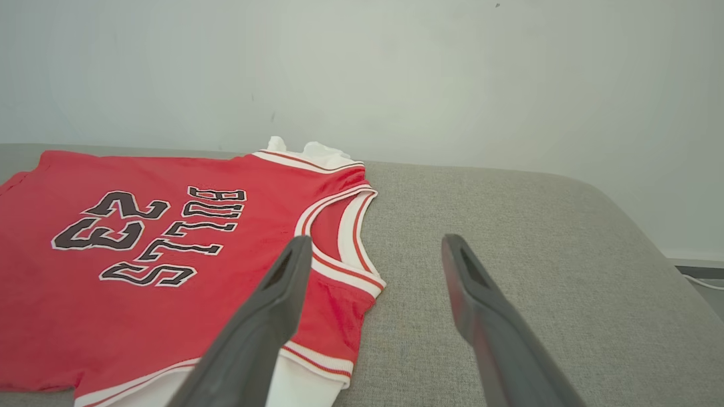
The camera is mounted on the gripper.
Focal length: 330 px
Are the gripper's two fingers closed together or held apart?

The two fingers are held apart, with a gap between them.

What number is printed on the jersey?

The jersey has the number 23 on it.

What's the distance between the surface at (x=630, y=25) and the spot at (x=340, y=230), in centimeters? Reply in plain English.

Straight line: 56.1 cm.

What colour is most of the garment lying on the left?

Most of the garment is red.

What's the camera depth reading for the spot at (x=340, y=230), in centimeters? Reply in plain English.

It's roughly 30.9 cm from the lens.

I'm trying to figure out how much farther back the surface at (x=92, y=162) is than the surface at (x=87, y=248). Any idea, in centimeters? Reply in plain English.

13.2 cm, approximately.

